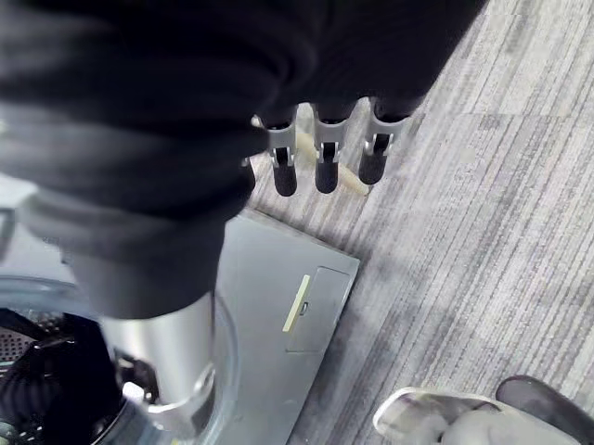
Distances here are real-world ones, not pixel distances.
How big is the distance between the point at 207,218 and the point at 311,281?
14.08 inches

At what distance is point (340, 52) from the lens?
0.223 ft

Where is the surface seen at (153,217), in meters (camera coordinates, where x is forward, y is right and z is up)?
(0.055, -0.024, 0.004)

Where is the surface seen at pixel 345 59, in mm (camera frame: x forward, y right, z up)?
(71, 15, 43)

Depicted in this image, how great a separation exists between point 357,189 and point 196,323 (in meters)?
0.52

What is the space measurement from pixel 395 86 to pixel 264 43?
5.0 cm

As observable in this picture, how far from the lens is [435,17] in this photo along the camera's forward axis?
0.06 m

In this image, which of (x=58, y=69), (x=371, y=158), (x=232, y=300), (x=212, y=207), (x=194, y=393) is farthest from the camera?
(x=232, y=300)

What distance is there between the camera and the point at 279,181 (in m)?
0.18

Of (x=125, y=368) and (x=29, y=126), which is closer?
(x=29, y=126)

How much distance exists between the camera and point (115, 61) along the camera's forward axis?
0.139 ft

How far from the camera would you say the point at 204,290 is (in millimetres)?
72

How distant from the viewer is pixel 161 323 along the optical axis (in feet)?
0.22

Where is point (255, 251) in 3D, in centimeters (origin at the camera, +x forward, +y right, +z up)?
(33.8, -3.2, -1.7)

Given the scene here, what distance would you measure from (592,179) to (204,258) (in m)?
0.50

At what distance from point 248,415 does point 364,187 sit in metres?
0.42

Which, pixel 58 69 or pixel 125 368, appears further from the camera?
pixel 125 368

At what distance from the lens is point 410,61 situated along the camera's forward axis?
76 mm

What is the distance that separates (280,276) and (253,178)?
301 mm

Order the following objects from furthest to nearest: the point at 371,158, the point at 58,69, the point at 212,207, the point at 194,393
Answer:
the point at 371,158 > the point at 194,393 > the point at 212,207 > the point at 58,69

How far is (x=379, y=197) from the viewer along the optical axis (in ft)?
1.77

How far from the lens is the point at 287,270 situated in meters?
0.37

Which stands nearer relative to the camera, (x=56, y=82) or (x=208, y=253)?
(x=56, y=82)
